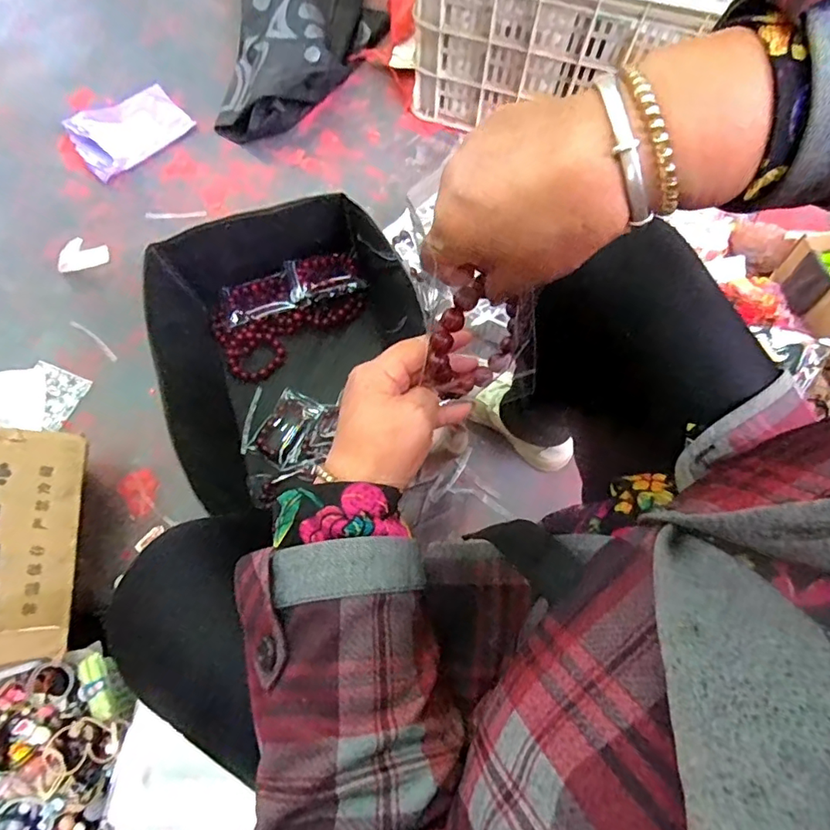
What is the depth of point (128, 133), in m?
0.97
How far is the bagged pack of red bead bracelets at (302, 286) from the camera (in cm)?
85.4
